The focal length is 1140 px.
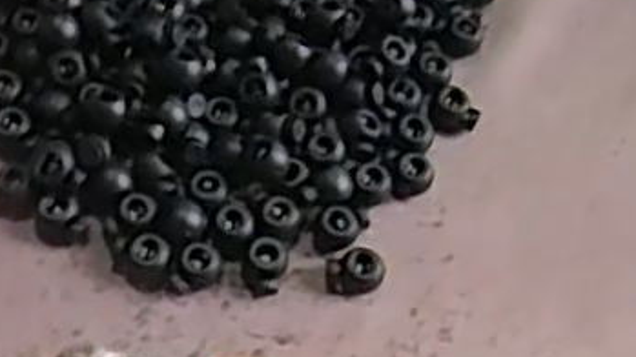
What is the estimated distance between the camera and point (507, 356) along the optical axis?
0.384 m

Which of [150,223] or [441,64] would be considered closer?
[150,223]

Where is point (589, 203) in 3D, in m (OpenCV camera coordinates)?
(0.099, 0.009, 0.418)

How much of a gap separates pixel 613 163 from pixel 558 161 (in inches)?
0.81

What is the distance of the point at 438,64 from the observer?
43.3cm

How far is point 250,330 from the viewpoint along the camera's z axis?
380 mm

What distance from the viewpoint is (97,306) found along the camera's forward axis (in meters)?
0.378

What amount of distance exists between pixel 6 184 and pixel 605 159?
0.218 m

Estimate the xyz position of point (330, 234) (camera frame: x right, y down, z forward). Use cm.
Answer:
(0.4, 1.9, 39.2)

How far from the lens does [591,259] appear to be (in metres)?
0.406

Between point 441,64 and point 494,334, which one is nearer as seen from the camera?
point 494,334

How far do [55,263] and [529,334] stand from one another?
6.40 inches

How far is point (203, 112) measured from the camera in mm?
408

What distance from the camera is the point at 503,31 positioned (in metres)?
0.452

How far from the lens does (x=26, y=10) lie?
0.421m

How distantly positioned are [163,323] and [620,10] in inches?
8.87

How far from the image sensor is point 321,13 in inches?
16.78

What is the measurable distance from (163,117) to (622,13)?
0.194 m

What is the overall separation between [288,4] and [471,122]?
82mm

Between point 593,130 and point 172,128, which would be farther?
point 593,130

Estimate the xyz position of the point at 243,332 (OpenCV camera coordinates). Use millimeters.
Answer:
(-25, 51, 379)
